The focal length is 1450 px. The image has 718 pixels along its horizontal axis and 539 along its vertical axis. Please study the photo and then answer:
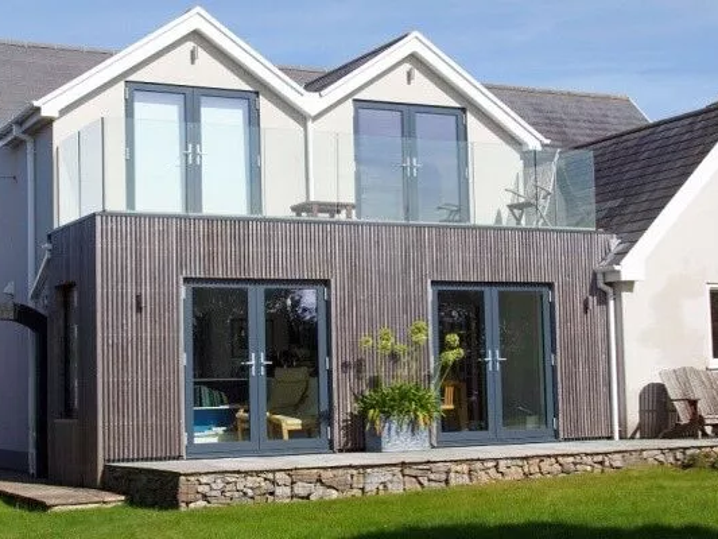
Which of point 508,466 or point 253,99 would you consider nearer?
point 508,466

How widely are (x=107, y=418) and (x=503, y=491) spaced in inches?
187

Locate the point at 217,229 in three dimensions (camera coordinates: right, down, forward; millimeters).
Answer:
(-1710, -481, 17611)

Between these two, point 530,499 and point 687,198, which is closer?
point 530,499

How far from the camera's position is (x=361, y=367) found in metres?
18.2

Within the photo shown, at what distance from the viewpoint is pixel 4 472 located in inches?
801

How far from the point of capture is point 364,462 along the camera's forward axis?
15.7 m

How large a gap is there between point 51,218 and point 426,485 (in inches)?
254

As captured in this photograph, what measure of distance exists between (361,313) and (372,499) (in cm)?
373

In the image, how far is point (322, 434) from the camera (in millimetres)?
17992

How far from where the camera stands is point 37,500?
51.5 feet

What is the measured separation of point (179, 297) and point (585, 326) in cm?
580

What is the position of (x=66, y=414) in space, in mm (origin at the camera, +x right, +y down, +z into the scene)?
(-3635, 1802, 18173)

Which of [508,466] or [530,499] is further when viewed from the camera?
[508,466]

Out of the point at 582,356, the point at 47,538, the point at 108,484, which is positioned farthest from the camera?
the point at 582,356

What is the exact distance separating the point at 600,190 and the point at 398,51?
13.1 feet

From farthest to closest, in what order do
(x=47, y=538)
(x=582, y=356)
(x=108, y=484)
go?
(x=582, y=356) → (x=108, y=484) → (x=47, y=538)

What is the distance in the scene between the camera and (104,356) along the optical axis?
16.8m

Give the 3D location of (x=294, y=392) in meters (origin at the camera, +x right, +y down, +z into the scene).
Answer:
(-0.80, 1.52, 17.93)

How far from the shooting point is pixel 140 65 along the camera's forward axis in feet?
65.2

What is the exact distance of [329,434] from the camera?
18.0 metres

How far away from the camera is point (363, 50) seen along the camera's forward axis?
22603 mm

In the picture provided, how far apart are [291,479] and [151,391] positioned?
2.52m
